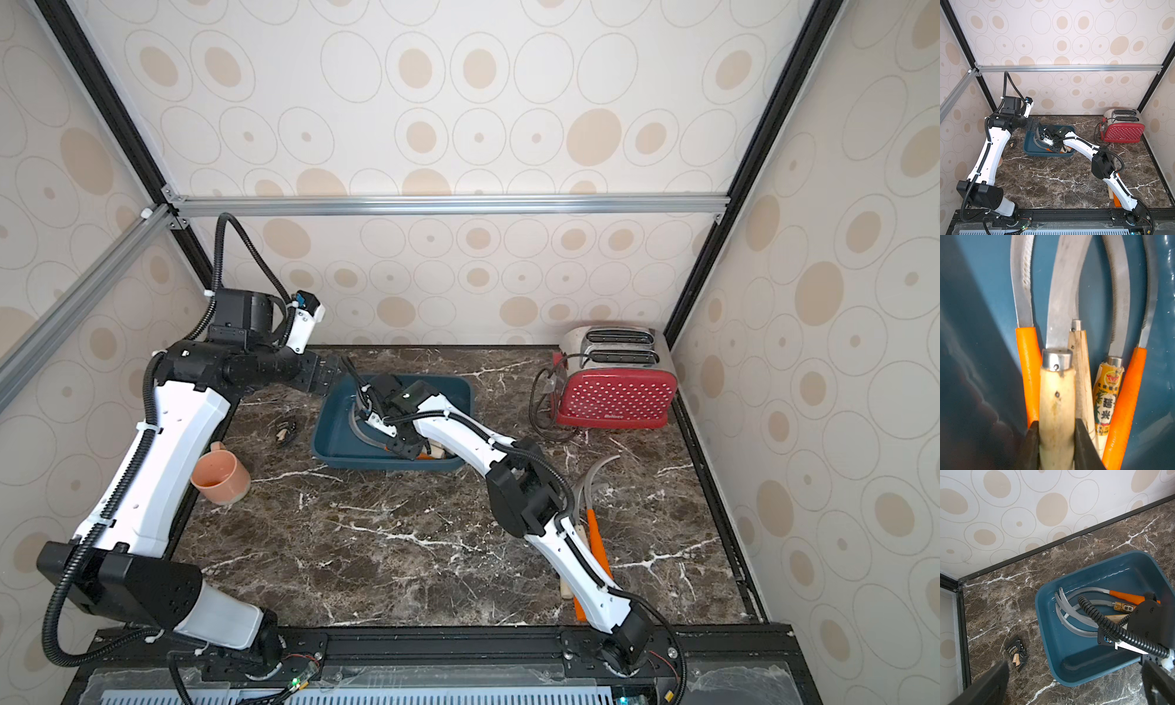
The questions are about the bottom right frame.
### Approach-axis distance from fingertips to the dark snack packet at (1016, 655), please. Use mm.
The remaining forward travel before the fingers are even with the dark snack packet at (1016, 655) is 196 mm.

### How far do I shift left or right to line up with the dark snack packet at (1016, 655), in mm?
The left-right offset of the dark snack packet at (1016, 655) with respect to the end effector is 162 mm to the left.

